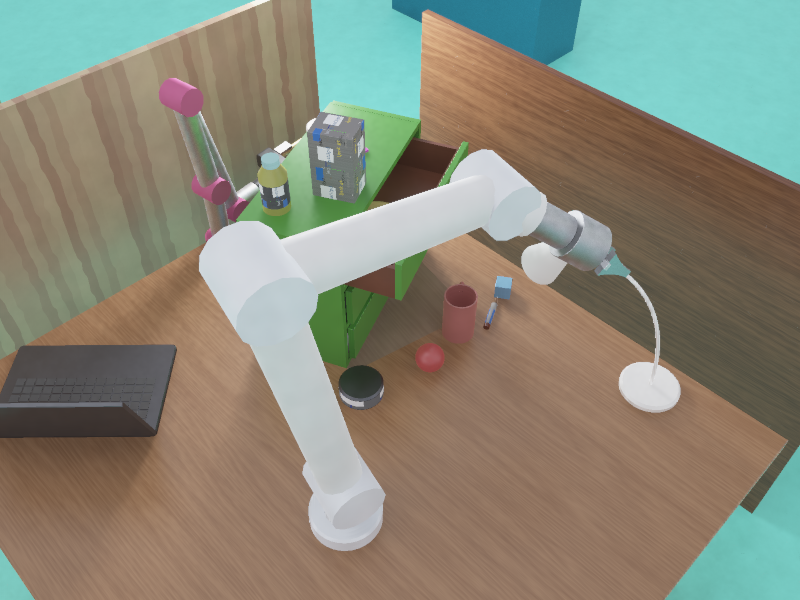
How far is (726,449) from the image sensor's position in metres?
1.400

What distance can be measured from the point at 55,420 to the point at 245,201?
650 mm

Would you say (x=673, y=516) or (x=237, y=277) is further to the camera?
(x=673, y=516)

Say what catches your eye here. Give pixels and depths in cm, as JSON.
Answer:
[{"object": "cube", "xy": [503, 287], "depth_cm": 162.9}, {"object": "bottle", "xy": [274, 186], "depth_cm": 130.3}]

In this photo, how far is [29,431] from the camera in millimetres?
1369

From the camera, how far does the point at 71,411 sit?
4.107 ft

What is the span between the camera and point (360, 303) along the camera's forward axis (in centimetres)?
145.4

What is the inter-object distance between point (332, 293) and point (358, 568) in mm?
463

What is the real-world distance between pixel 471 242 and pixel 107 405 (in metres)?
0.880

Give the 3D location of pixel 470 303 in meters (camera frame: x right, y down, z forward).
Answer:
(0.141, 0.007, 1.556)

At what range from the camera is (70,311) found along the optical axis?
1758mm

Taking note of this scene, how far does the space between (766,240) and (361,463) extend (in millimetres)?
925

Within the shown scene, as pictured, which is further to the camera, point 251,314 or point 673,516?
point 673,516

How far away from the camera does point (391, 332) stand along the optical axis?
1585 millimetres

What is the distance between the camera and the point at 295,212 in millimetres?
1356

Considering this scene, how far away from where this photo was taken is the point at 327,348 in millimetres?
1498

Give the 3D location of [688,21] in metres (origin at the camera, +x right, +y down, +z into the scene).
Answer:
(1.396, -1.347, 3.764)

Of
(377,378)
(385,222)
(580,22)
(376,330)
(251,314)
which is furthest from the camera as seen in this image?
(580,22)
